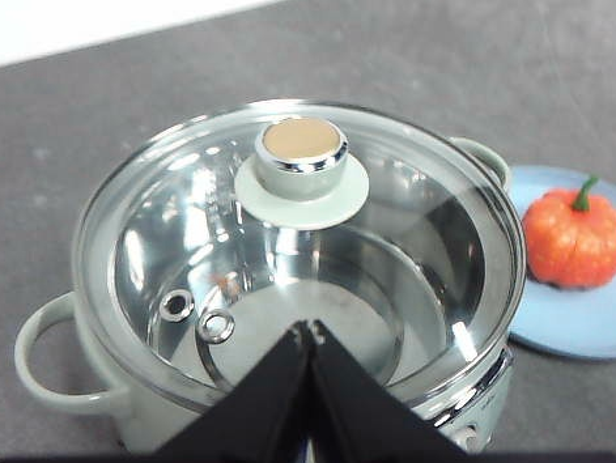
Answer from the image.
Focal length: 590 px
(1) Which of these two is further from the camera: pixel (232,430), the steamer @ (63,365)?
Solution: The steamer @ (63,365)
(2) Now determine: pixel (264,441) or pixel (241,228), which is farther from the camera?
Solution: Pixel (241,228)
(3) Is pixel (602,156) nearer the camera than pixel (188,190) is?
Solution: No
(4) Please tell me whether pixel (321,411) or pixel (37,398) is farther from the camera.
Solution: Pixel (37,398)
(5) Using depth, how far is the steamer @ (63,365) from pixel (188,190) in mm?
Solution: 163 mm
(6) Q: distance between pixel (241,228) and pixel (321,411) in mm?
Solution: 289 mm
